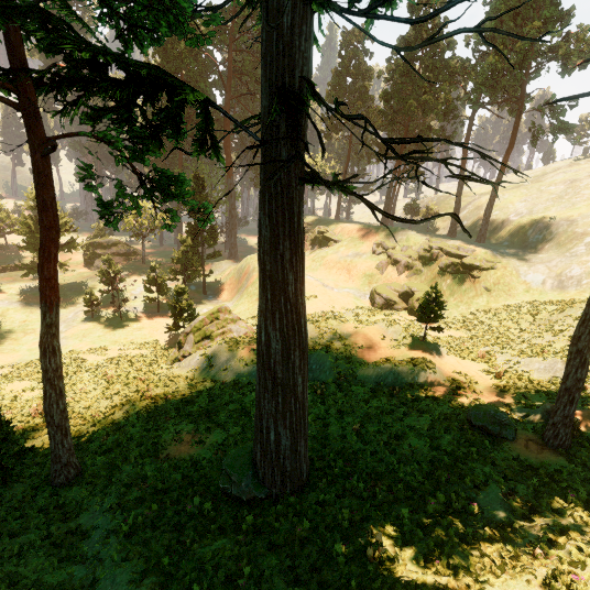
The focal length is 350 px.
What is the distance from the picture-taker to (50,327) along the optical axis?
1333cm

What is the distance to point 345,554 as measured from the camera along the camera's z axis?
915cm

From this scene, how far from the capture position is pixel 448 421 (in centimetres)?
1404

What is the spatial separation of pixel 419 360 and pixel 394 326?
14.7ft

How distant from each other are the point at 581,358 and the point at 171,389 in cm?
2069

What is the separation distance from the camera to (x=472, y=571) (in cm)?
789

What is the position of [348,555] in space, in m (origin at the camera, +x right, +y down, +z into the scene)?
(1.40, 6.72, 9.06)

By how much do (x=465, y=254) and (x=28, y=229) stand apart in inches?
1968

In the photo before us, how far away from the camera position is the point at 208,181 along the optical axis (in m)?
67.1

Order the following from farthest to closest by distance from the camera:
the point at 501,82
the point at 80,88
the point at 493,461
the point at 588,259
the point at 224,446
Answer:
the point at 501,82
the point at 588,259
the point at 224,446
the point at 493,461
the point at 80,88

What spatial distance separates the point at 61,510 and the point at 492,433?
53.0 feet

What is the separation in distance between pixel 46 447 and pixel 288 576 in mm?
14644

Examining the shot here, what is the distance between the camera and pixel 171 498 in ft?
41.0

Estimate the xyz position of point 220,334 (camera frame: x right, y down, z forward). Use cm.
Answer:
(-565, 301, 2752)

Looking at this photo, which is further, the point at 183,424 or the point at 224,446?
the point at 183,424

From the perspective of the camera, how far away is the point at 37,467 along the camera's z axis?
52.7ft

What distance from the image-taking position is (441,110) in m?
47.9

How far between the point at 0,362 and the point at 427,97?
2124 inches

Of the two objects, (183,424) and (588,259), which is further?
(588,259)

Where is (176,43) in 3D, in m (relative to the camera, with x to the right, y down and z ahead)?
(-18.13, -38.91, 55.37)

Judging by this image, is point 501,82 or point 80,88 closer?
point 80,88

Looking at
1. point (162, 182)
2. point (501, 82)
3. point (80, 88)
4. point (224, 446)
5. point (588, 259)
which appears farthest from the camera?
point (501, 82)

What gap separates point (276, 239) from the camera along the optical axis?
9.96 metres
